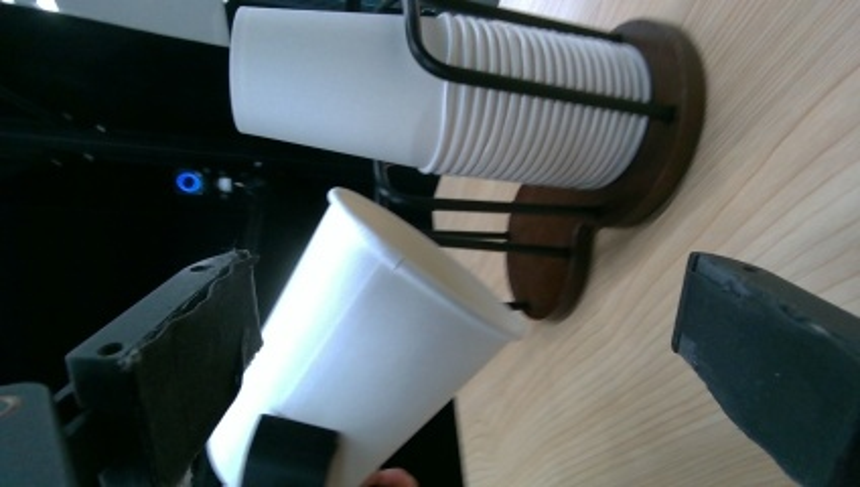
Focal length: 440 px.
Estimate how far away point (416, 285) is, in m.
0.114
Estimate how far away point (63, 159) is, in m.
1.328
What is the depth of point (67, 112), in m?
1.315
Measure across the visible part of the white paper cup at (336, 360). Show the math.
Physical size ≈ 5.9 cm
Opposite edges: (267, 327), (436, 410)
Size in the image = √((436 − 267)² + (410 − 327)²) = 188 px
